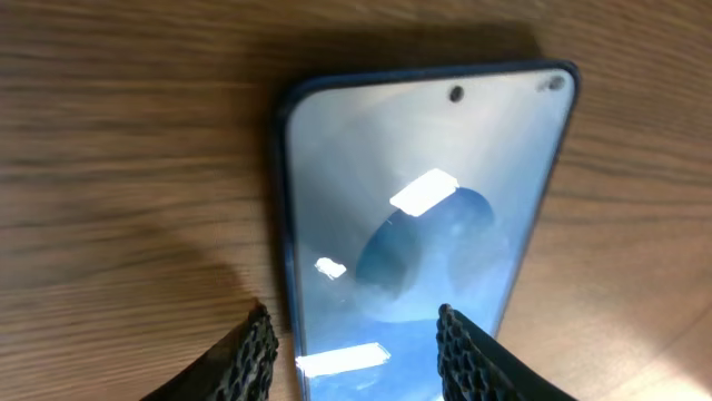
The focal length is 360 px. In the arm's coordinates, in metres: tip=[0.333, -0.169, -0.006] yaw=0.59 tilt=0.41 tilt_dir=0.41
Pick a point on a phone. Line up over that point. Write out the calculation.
Phone: pixel (416, 150)
Going straight down, the gripper lands at: (347, 318)
Gap right in the picture: about 0.016 m
Gap up in the picture: about 0.047 m
Picture right, in the arm's axes = (cos(yaw), sin(yaw)) = (cos(0.59), sin(0.59)) = (0.831, 0.556)
Picture up, in the arm's axes = (-sin(yaw), cos(yaw)) = (-0.556, 0.831)
Move = gap right * picture right + gap up * picture up = 0.016 * (0.831, 0.556) + 0.047 * (-0.556, 0.831) = (-0.013, 0.048) m
Target = tip + move = (0.333, -0.169) + (-0.013, 0.048) = (0.320, -0.121) m
Distance to move = sqrt((-0.013)^2 + 0.048^2) = 0.050 m
Lined up before the move (within 0.02 m)? 0.050 >= 0.02, so no
